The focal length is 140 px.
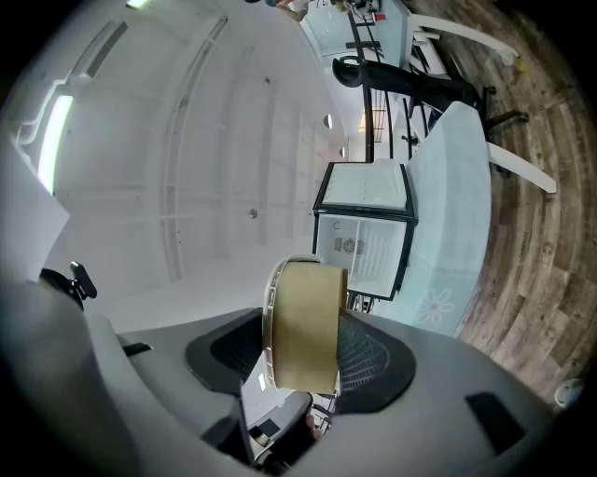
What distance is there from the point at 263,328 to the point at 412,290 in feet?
1.941

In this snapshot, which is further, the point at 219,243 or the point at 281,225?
the point at 281,225

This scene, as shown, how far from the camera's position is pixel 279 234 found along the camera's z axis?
158.11 inches

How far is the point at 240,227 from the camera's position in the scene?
2.926 meters

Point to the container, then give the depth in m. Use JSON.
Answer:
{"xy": [304, 324], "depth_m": 0.086}

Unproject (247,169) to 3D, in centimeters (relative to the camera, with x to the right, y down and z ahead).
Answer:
(-115.1, -155.1, 283.2)

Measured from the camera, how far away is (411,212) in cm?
48.4

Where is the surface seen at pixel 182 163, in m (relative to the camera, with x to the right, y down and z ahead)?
(-1.819, -1.174, 1.656)

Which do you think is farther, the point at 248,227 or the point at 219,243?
the point at 248,227

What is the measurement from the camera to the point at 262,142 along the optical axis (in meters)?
3.055

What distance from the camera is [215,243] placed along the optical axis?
7.987ft

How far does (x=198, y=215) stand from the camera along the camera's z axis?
81.33 inches

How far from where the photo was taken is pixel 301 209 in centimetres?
461.5

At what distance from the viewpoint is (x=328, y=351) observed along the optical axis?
0.081 meters

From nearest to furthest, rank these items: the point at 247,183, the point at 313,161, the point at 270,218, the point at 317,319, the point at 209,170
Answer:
the point at 317,319, the point at 209,170, the point at 247,183, the point at 270,218, the point at 313,161

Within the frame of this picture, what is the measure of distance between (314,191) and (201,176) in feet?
12.071

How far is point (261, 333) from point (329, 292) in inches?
2.37

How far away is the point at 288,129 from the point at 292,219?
2811 millimetres
